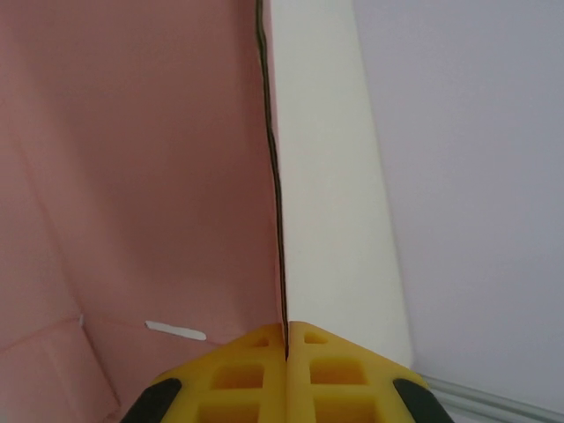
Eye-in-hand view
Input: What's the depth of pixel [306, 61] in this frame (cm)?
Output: 32.4 cm
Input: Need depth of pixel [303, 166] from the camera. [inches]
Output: 12.7 in
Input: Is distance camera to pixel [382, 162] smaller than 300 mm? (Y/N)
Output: N
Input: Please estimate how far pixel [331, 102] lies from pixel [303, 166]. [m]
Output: 0.090 m
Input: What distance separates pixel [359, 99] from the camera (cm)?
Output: 42.1 cm
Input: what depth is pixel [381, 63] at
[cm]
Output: 41.4 cm
